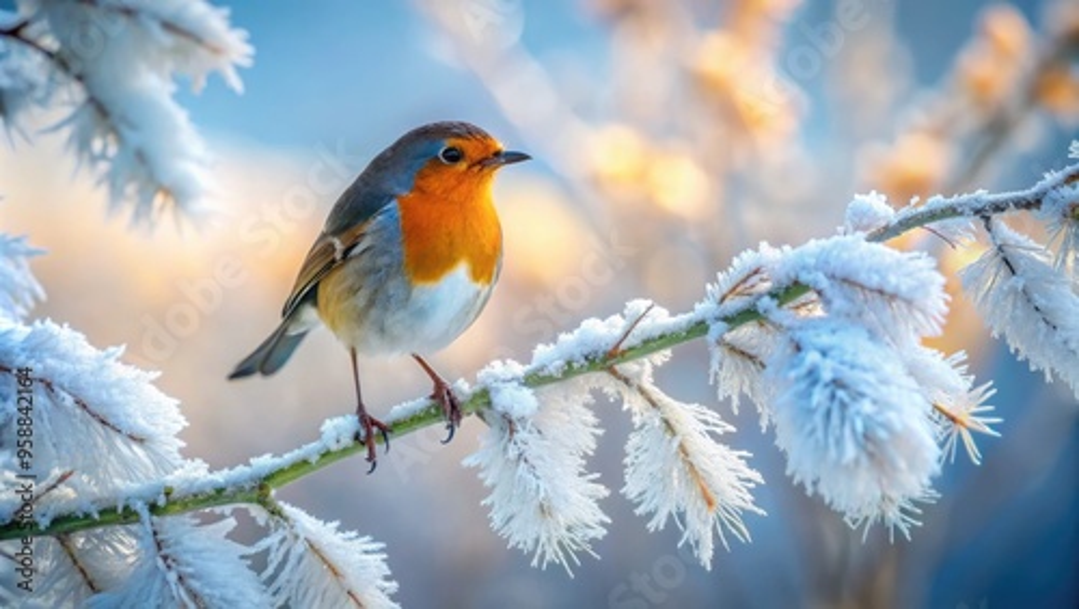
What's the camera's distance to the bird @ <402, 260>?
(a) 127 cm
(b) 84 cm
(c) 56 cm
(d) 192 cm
c
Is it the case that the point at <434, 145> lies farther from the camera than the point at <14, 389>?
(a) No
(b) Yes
b
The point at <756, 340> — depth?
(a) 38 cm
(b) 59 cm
a
